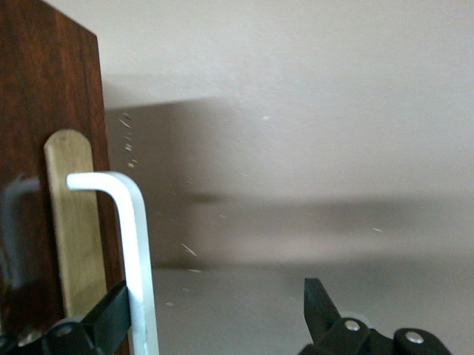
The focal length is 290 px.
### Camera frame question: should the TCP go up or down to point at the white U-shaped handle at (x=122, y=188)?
Up.

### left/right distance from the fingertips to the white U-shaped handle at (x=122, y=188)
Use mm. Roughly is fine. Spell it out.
Left: forty-four millimetres.

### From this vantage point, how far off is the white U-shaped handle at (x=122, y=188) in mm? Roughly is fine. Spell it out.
One hundred thirty-three millimetres.

